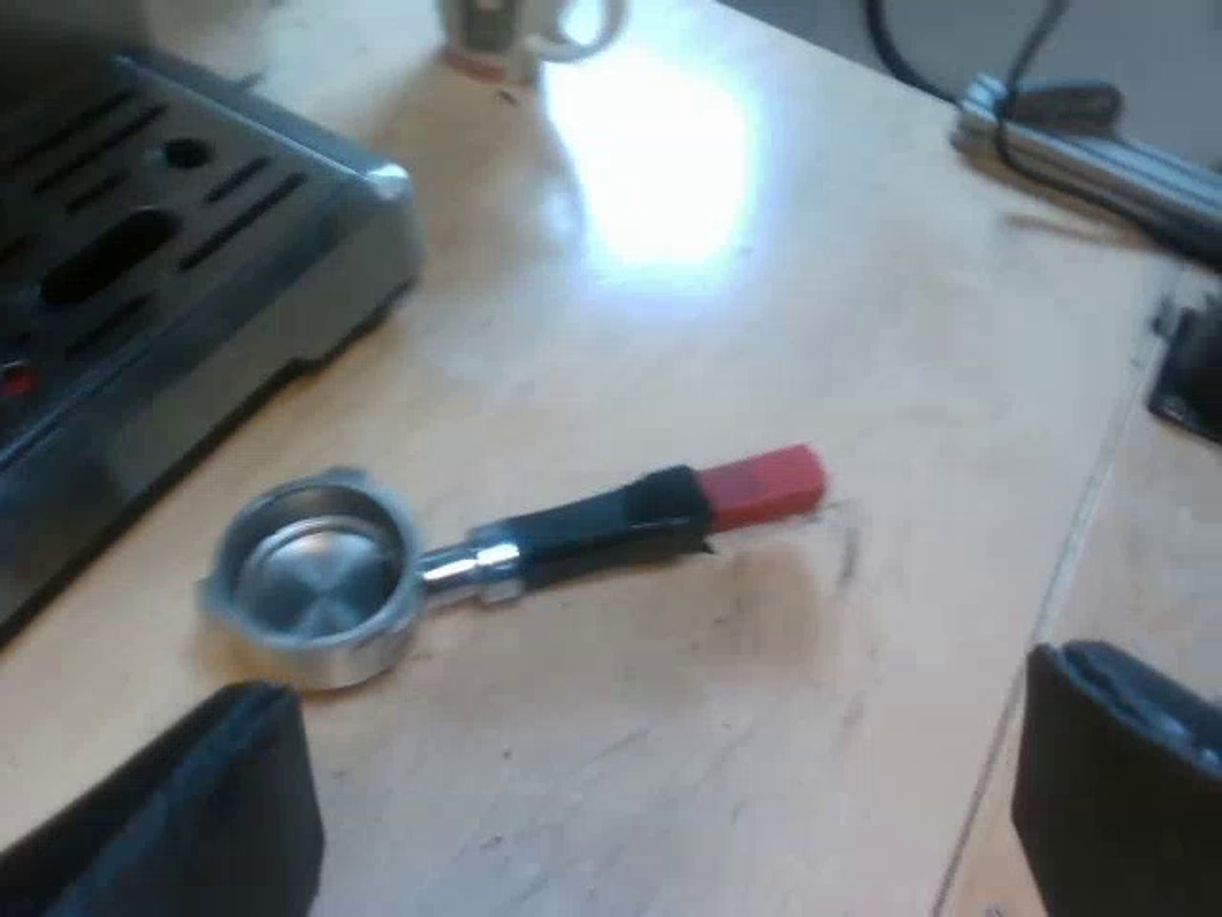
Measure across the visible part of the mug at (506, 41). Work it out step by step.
Actual size ≈ 8.5 cm
Endpoints: (447, 41), (611, 41)
Apparent size = 611 - 447 = 164 px
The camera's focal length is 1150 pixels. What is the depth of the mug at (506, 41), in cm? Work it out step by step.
Depth = focal length * actual size / apparent size = 1150 * 8.5 / 164 = 59.6 cm
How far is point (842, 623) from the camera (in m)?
0.403
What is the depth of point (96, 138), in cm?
40.7
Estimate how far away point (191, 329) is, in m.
0.366
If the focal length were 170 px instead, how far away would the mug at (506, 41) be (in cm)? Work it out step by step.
Depth = focal length * actual size / apparent size = 170 * 8.5 / 164 = 8.8 cm
